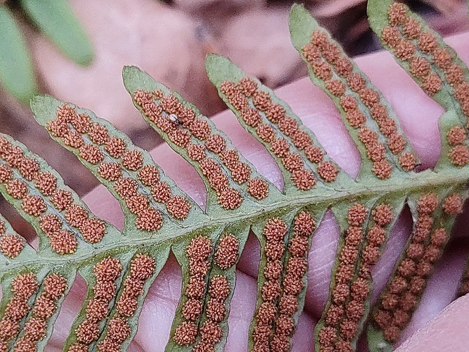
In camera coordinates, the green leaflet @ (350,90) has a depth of 93 millimeters.
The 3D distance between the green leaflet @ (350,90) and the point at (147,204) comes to 29 millimeters.
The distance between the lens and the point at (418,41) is 93 millimeters.
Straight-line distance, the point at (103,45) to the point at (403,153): 48 millimeters.
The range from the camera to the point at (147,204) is 89 millimeters.
